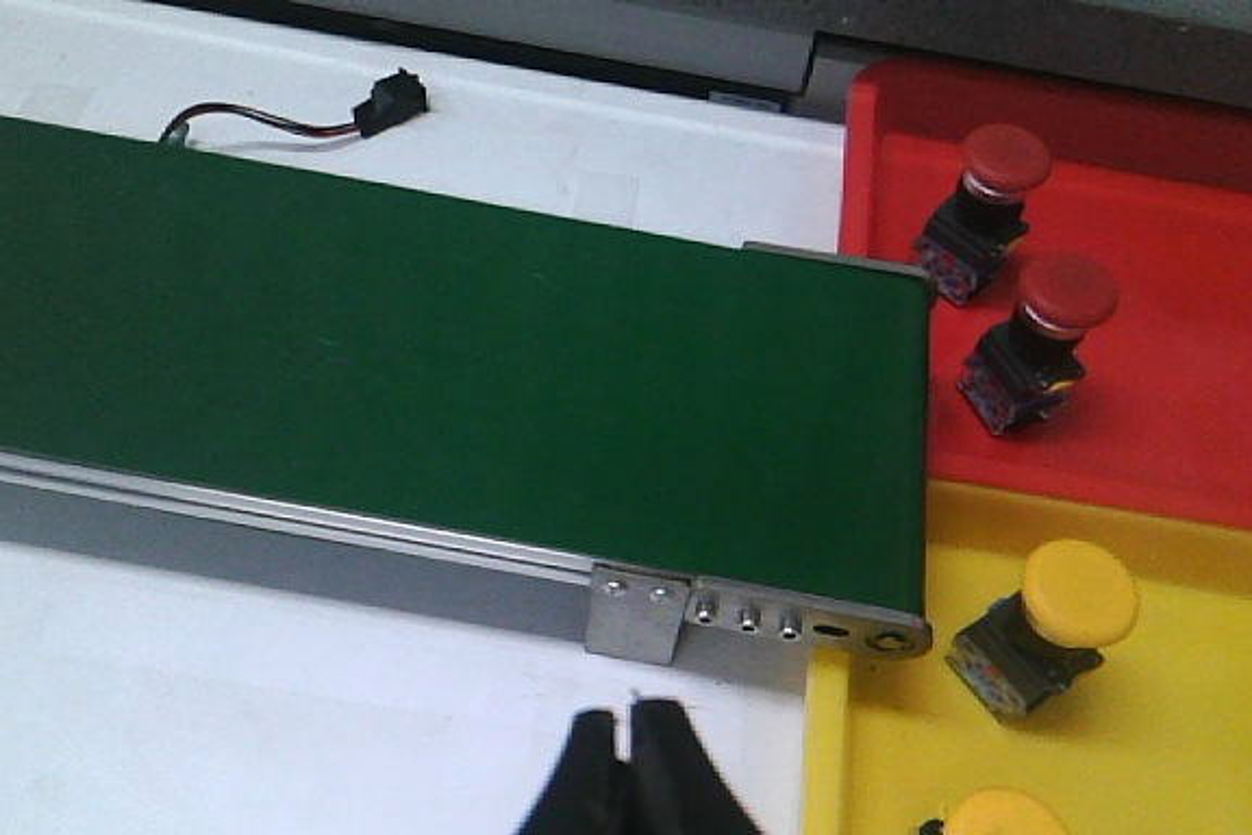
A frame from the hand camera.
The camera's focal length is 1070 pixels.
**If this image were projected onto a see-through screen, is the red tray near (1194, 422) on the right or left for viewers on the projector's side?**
right

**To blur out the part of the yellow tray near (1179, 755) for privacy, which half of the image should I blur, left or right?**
right

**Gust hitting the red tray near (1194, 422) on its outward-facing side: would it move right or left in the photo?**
left

